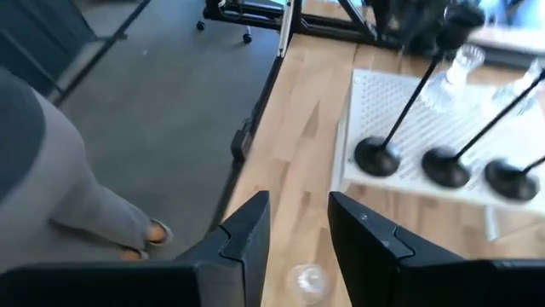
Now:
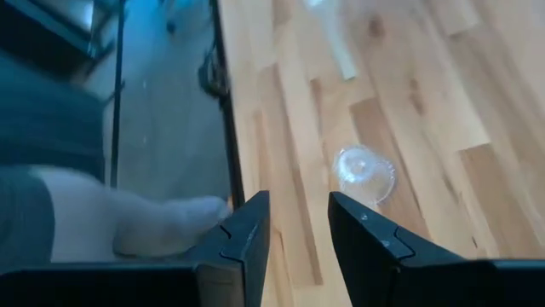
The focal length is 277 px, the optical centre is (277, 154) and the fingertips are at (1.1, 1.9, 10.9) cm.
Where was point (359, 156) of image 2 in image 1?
[315, 271]
